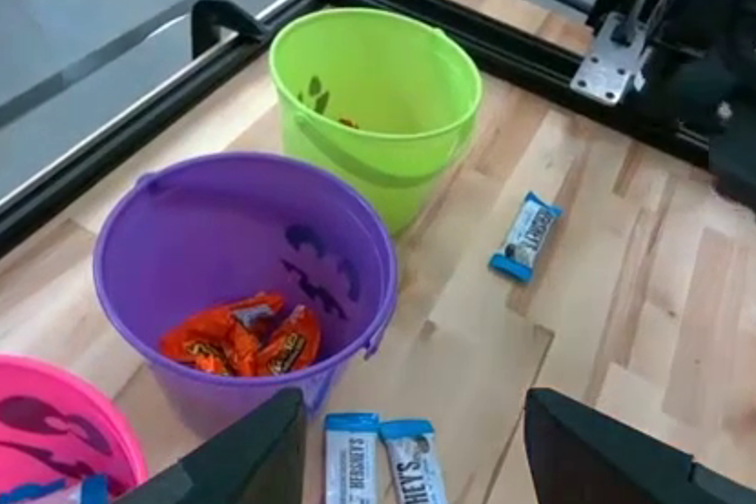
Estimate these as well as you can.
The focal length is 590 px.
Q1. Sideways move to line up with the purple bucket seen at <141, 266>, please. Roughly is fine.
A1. 5 inches to the left

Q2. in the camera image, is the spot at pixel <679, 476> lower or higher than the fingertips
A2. lower

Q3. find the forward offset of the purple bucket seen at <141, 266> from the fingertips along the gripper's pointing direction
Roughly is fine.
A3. 8 inches

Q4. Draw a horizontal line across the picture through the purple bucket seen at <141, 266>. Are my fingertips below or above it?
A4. below

